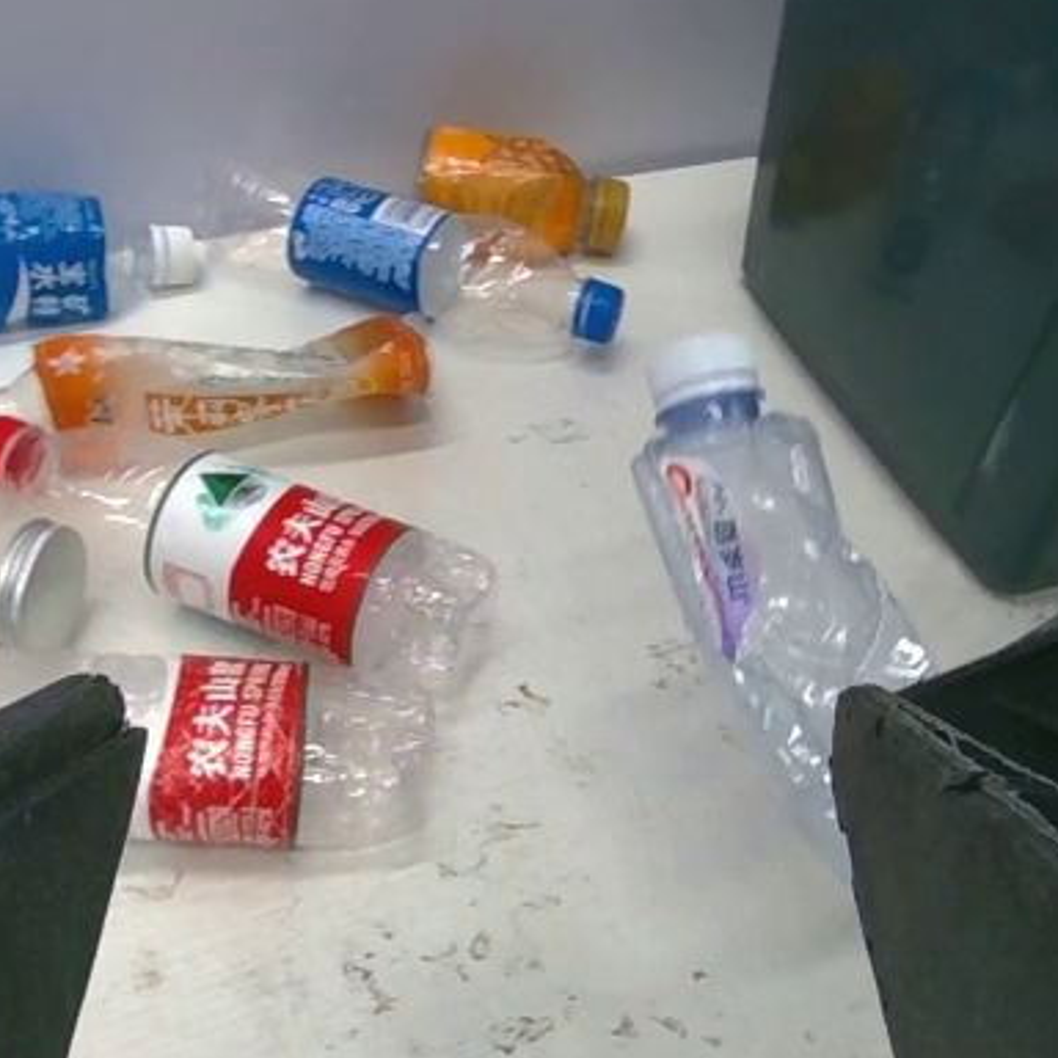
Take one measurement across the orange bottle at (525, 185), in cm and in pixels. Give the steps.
Real size ≈ 11.6 cm
Endpoints: (425, 149), (624, 222)
Size in pixels = √((624 − 425)² + (222 − 149)²) = 212 px
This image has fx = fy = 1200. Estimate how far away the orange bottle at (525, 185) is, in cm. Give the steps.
Distance = focal length × real size ÷ size in pixels = 1200 × 11.6 ÷ 212 = 65.7 cm
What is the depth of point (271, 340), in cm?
61.5
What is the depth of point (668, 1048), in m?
0.394
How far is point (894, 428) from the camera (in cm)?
55.6
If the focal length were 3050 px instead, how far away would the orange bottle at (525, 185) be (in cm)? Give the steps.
Distance = focal length × real size ÷ size in pixels = 3050 × 11.6 ÷ 212 = 166.9 cm
